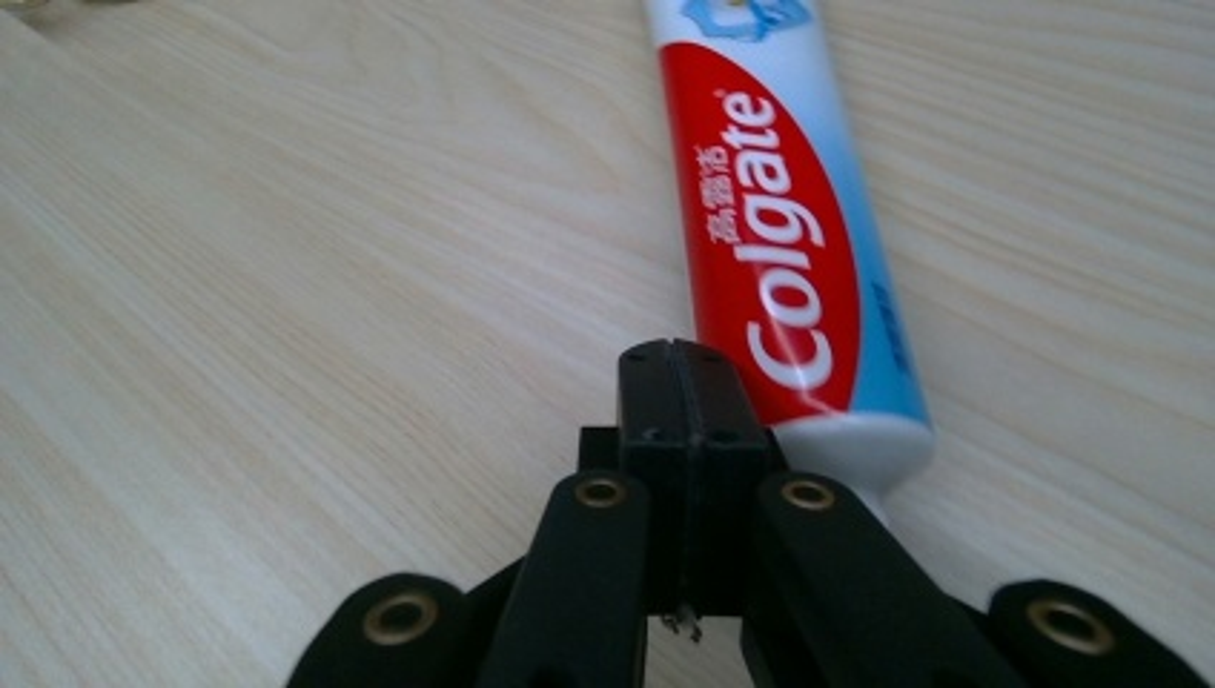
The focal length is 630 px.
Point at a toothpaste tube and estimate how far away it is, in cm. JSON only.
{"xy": [795, 308], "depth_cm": 11.4}
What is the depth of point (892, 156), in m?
0.16
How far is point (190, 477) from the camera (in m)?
0.14
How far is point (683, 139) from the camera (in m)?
0.14
